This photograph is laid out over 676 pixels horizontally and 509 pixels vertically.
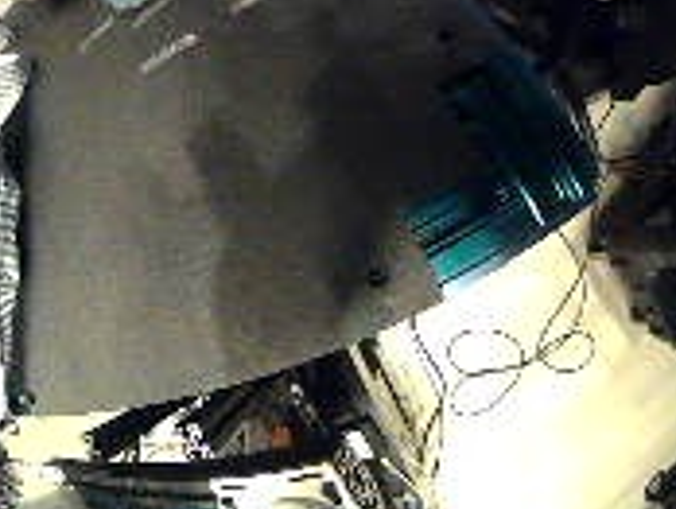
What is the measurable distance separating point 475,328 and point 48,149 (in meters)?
1.084

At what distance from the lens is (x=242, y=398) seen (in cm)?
43.4

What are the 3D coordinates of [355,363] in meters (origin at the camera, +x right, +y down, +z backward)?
(0.043, 0.258, -0.682)

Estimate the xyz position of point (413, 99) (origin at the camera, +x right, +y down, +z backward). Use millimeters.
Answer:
(39, -75, -129)

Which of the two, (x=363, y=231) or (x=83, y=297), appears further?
(x=83, y=297)

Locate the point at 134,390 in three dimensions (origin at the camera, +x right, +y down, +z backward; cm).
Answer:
(-13.1, 9.6, -16.0)

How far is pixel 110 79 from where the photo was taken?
0.162 metres

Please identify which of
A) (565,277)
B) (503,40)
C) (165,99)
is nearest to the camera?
(503,40)

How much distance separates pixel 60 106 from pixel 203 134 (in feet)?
0.640

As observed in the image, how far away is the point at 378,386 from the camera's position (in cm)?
80.3

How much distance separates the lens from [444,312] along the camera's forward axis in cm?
93.3

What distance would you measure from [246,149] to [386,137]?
0.241ft

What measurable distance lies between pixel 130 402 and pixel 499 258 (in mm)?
241

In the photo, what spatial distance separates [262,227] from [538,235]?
0.459ft

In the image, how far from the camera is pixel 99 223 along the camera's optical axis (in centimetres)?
16.3

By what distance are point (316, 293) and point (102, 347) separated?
0.162m

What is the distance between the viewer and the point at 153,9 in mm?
156

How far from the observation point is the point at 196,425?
300mm

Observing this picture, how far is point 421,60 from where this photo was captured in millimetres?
127

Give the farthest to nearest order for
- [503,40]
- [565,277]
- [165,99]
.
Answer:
1. [565,277]
2. [165,99]
3. [503,40]

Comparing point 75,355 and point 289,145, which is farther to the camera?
point 75,355

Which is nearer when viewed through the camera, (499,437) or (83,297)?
(83,297)

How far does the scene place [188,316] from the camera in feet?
0.495
